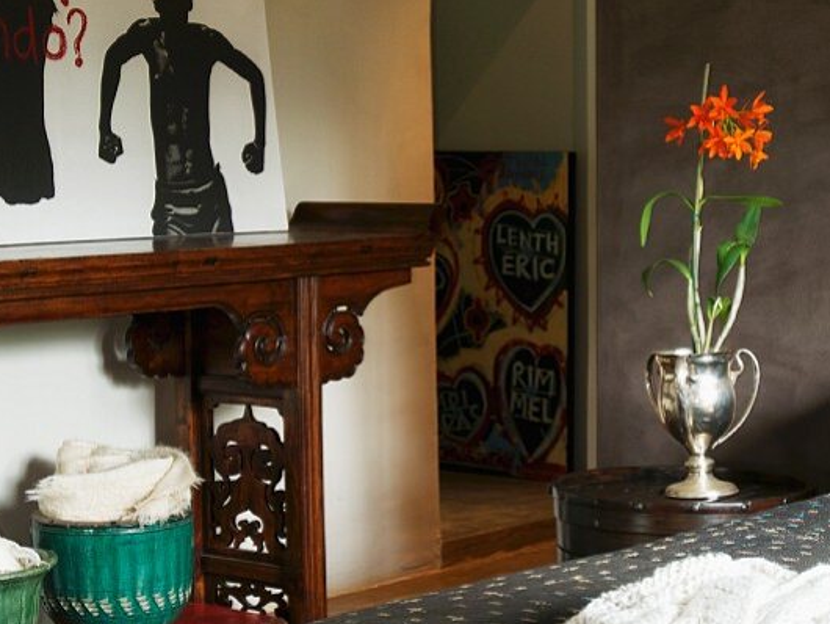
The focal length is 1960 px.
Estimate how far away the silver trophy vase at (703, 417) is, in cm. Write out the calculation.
Edges: (702, 353), (702, 504)
Physical span ≈ 26.0 cm
Apparent span = 504 − 353 = 151 px
Depth = focal length × physical span / apparent span = 1960 × 26.0 / 151 = 337.5 cm
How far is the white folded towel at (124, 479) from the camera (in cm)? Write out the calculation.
Edges: (26, 492), (193, 499)
Physical span ≈ 32.0 cm
Apparent span = √((193 − 26)² + (499 − 492)²) = 167 px
Depth = focal length × physical span / apparent span = 1960 × 32.0 / 167 = 375.6 cm
